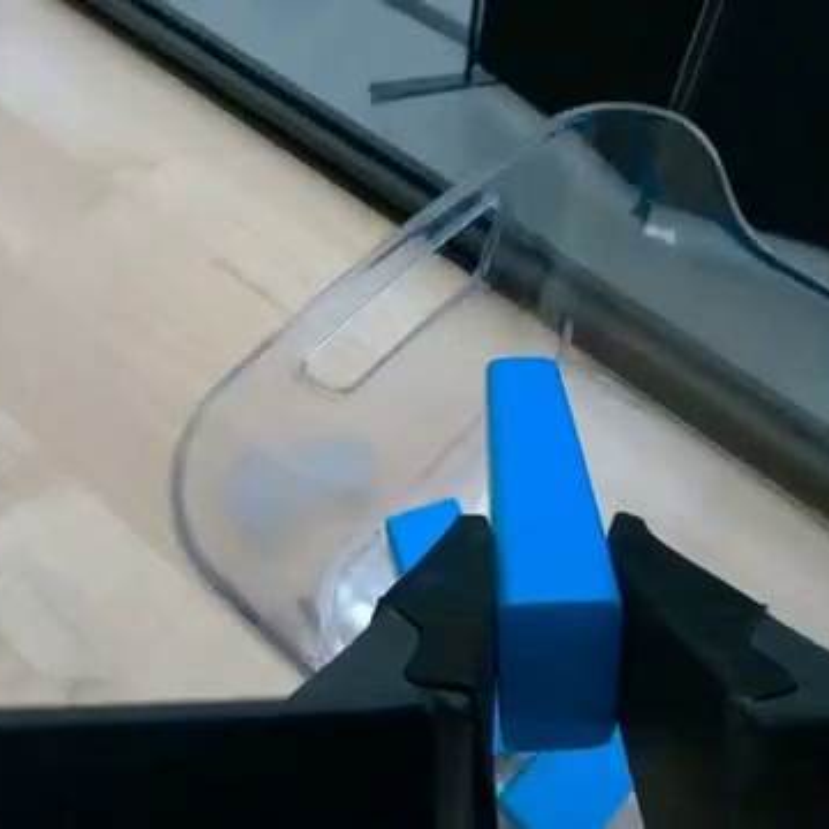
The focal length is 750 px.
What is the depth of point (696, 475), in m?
0.270
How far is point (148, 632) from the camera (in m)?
0.227
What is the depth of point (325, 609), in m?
0.235
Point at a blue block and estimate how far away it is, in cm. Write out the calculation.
Position in the image: (556, 572)
Opposite edges: (497, 555), (607, 551)
Apparent size = sqrt((607 - 497)**2 + (555 - 551)**2) = 110 px
Actual size ~ 1.4 cm
Distance = focal length * actual size / apparent size = 750 * 1.4 / 110 = 9.5 cm
